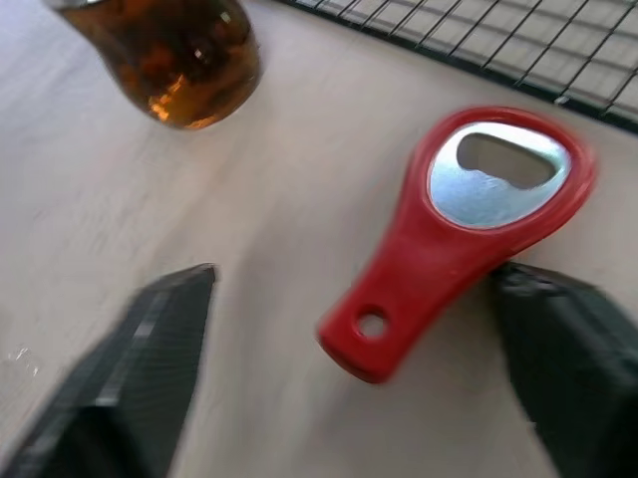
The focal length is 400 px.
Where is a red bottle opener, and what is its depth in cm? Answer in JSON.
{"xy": [462, 221], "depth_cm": 9.0}
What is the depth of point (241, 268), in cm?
11.7
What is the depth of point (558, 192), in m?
0.09
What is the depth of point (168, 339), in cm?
7.2
